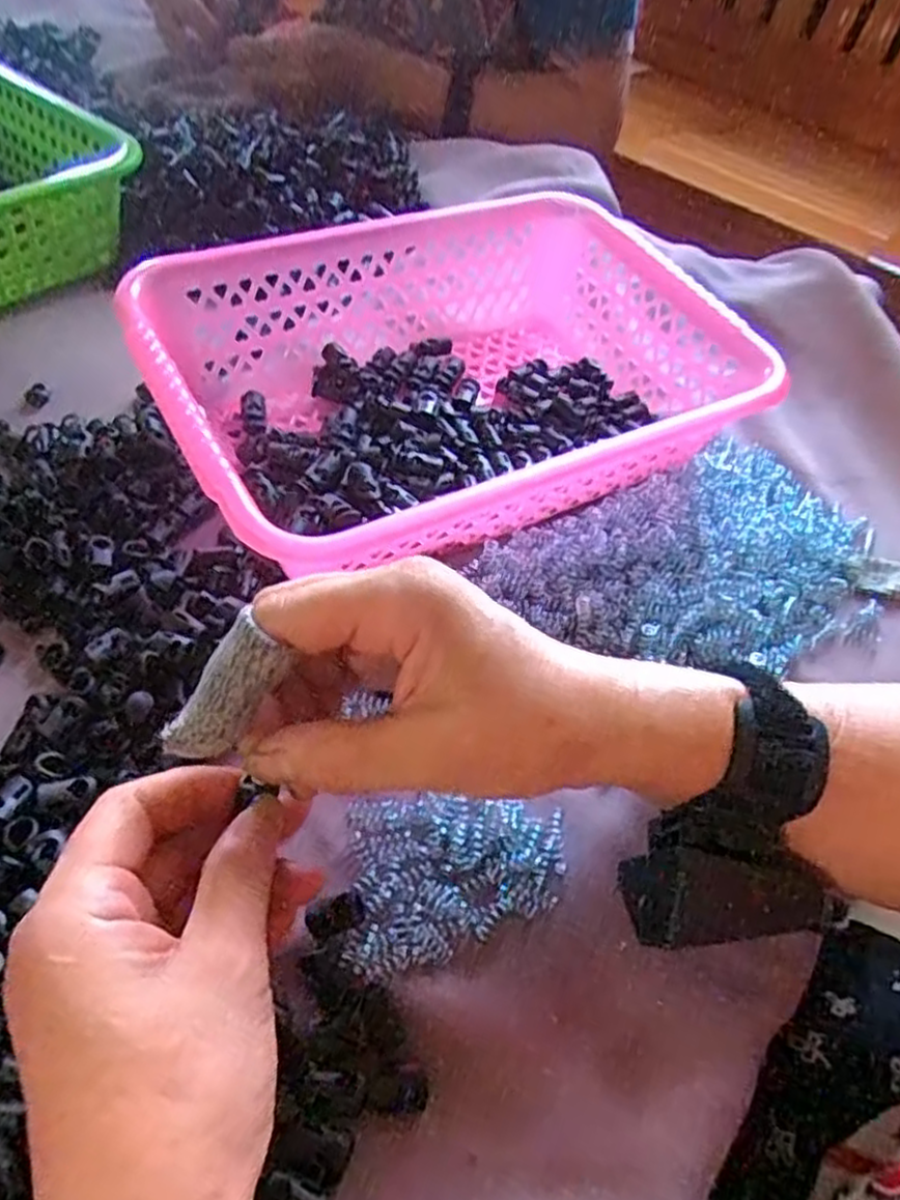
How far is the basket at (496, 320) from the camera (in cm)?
42.4
